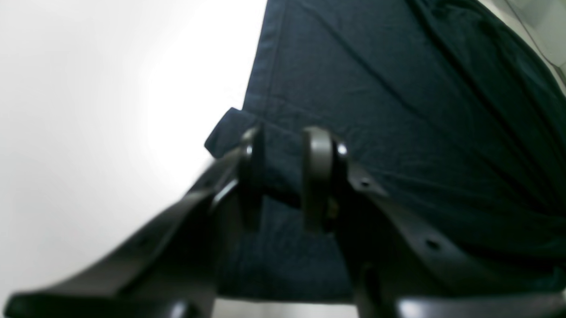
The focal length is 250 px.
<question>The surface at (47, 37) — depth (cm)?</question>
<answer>about 18.1 cm</answer>
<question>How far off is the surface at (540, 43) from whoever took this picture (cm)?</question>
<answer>about 52.5 cm</answer>
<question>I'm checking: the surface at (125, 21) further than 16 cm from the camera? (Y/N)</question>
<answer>Y</answer>
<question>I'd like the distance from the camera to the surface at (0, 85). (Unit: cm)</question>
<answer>about 15.6 cm</answer>
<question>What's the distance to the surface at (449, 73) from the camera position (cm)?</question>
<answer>about 32.2 cm</answer>
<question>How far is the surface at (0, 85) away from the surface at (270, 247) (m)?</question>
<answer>about 0.196 m</answer>
